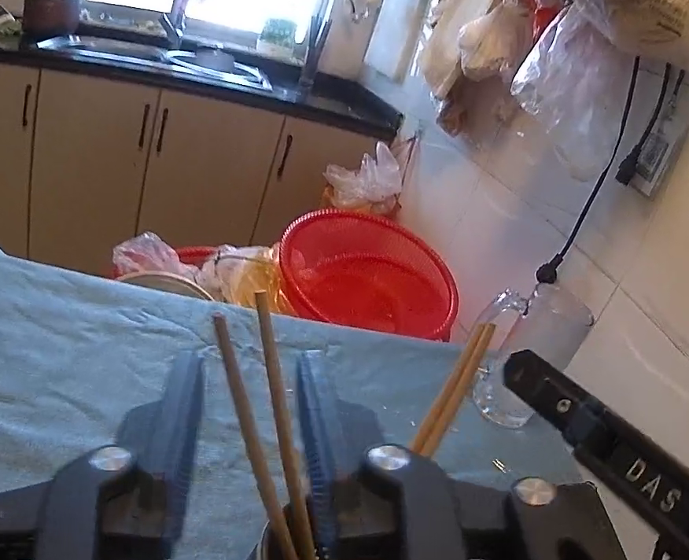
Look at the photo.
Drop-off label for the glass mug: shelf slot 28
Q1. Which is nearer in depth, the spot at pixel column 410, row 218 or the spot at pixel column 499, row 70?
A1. The spot at pixel column 499, row 70.

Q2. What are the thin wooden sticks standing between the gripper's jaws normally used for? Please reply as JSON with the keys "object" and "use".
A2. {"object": "chopsticks", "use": "picking up and eating food"}

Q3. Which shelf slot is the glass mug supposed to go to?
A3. Shelf slot 28

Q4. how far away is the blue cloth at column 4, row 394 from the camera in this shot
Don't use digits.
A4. Thirty centimetres.

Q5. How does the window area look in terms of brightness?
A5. Very bright and overexposed

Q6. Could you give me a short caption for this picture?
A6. A gripper reaches over a cloth-covered table in a home kitchen.

